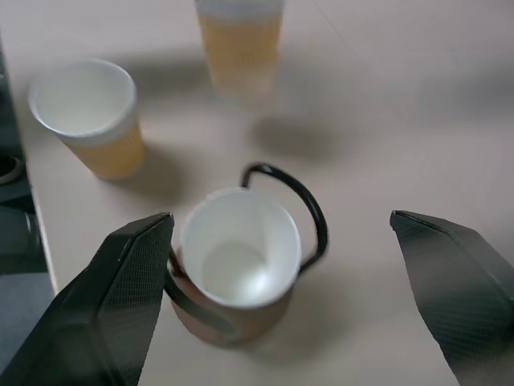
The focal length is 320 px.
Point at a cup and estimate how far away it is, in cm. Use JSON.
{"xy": [83, 100], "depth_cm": 26.5}
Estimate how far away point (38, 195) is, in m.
0.28
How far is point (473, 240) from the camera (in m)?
0.07
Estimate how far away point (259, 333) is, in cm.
25.0
